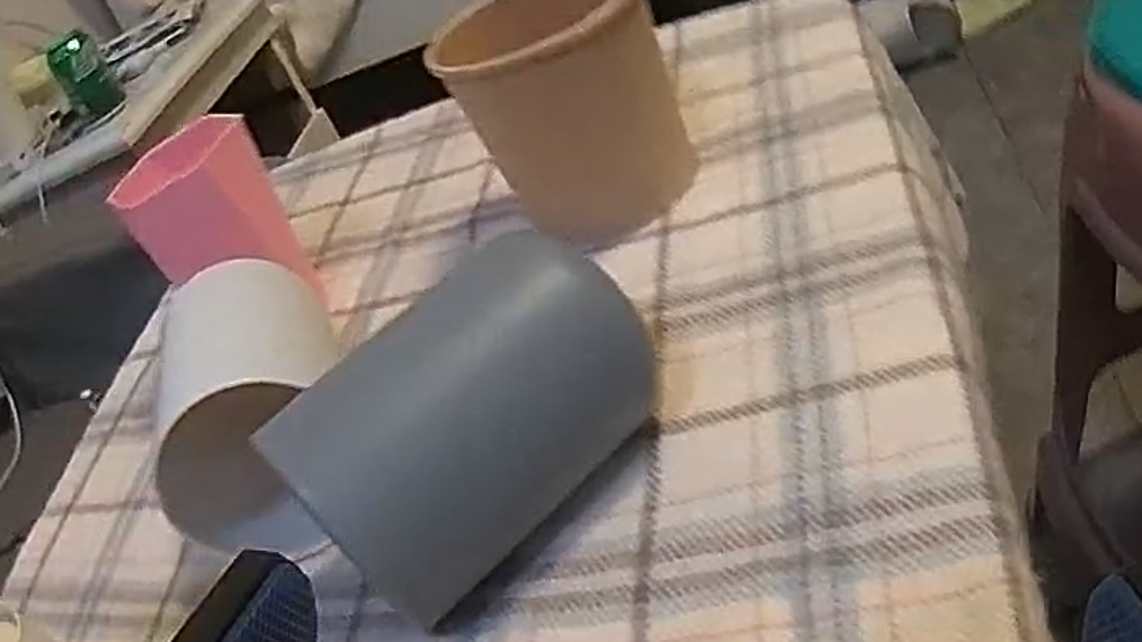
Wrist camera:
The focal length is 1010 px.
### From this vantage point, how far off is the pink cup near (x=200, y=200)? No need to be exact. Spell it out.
thirty-seven centimetres

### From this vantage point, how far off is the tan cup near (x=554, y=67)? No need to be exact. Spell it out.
thirty-five centimetres

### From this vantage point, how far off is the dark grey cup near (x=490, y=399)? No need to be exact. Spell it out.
twenty-five centimetres

